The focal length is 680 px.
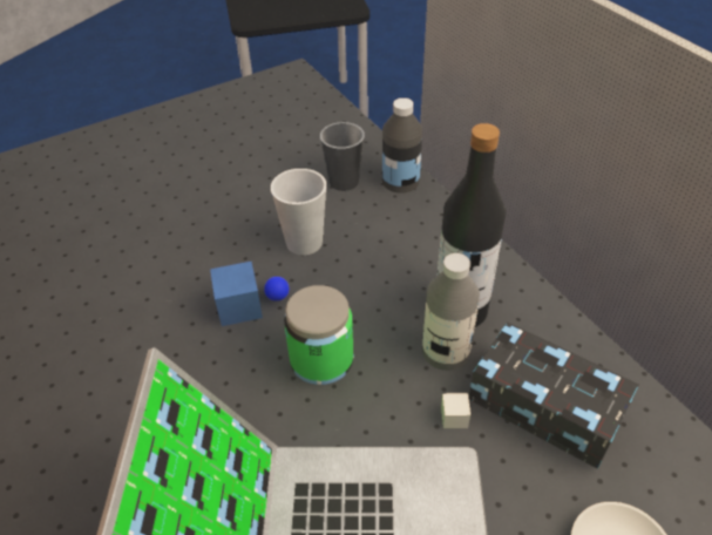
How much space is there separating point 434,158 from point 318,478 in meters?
1.18

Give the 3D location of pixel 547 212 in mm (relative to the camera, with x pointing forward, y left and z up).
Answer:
(1482, -415, 118)

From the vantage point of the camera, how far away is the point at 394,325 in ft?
3.12

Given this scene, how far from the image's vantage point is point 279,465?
795 millimetres

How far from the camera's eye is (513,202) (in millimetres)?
1576

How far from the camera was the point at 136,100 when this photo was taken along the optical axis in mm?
2659

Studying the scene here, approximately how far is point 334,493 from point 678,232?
0.78m

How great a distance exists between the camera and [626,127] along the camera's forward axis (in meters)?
1.19

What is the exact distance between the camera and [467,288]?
808 millimetres

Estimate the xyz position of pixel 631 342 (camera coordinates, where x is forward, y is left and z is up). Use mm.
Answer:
(1406, -568, -153)

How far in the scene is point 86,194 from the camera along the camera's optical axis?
1164 millimetres

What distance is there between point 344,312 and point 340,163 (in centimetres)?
35.6

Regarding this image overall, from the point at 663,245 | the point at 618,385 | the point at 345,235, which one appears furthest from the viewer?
the point at 663,245

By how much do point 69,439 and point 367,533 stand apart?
385 mm

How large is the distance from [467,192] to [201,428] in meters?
0.40

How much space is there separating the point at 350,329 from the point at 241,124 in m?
0.61

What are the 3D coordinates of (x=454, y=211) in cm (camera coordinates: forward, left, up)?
(81.6, -11.8, 6.7)

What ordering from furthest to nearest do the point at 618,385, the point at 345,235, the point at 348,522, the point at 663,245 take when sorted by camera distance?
the point at 663,245
the point at 345,235
the point at 618,385
the point at 348,522

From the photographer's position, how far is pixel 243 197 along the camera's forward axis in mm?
1149

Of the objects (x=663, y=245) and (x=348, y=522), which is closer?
(x=348, y=522)

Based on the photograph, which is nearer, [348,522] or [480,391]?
[348,522]

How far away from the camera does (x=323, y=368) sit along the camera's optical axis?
2.806 ft
